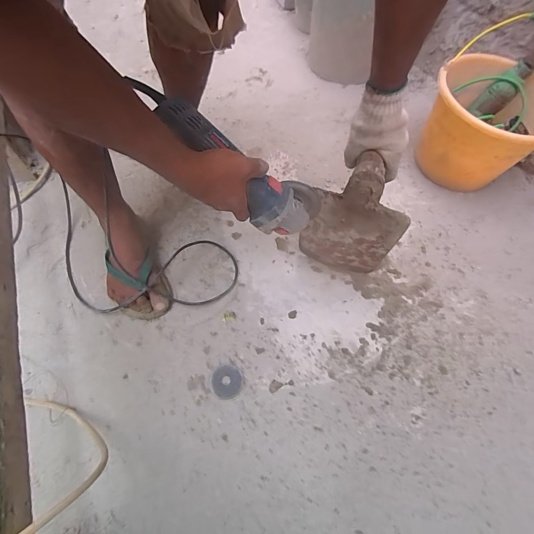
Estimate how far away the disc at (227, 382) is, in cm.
58.3
